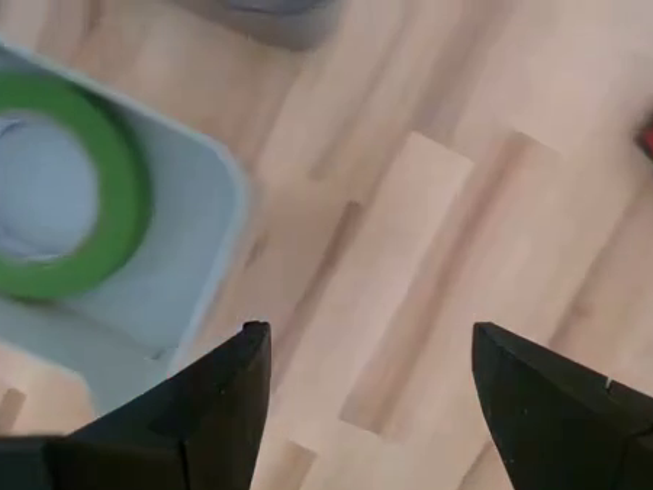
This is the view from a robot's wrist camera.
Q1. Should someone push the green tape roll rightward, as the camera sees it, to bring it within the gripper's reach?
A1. Yes.

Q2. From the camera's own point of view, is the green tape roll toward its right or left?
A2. Left.

